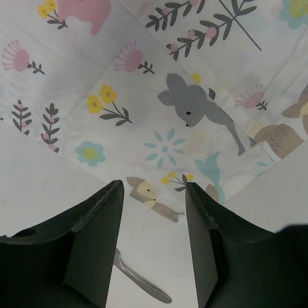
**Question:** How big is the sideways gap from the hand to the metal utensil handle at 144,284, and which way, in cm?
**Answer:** Left by 2.2 cm

